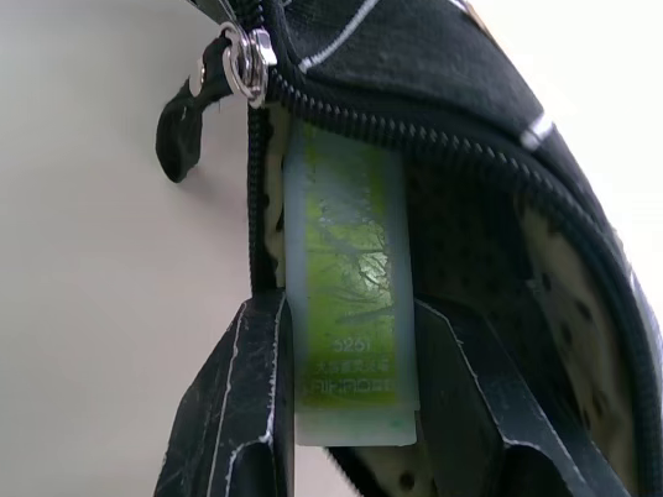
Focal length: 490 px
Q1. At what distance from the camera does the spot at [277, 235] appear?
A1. around 9.4 cm

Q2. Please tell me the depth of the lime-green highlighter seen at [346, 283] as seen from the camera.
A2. around 8.8 cm

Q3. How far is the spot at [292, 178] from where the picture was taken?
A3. around 9.3 cm

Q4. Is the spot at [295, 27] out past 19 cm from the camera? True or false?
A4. false

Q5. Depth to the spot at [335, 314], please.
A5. around 8.8 cm

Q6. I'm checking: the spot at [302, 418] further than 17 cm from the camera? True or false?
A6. false

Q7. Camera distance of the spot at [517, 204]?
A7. around 8.3 cm

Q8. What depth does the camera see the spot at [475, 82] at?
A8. around 8.2 cm

